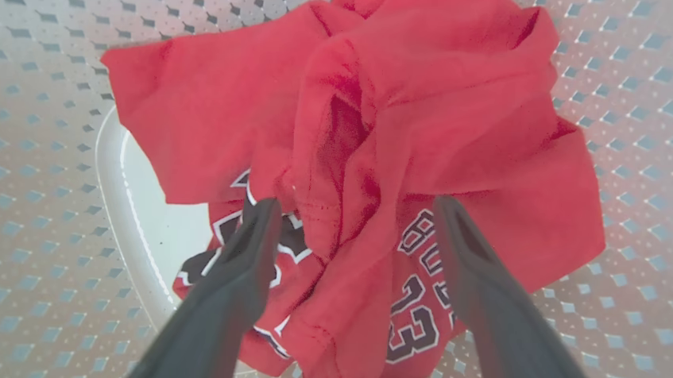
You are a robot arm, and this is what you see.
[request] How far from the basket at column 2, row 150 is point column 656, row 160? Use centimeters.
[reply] 28.1 cm
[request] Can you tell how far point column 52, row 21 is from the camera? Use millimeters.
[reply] 160 mm
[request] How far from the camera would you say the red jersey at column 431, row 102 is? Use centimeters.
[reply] 15.7 cm
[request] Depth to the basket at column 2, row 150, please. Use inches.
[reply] 6.6 in
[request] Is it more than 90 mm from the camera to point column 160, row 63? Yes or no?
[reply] Yes
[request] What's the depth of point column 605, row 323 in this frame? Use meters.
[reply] 0.178 m
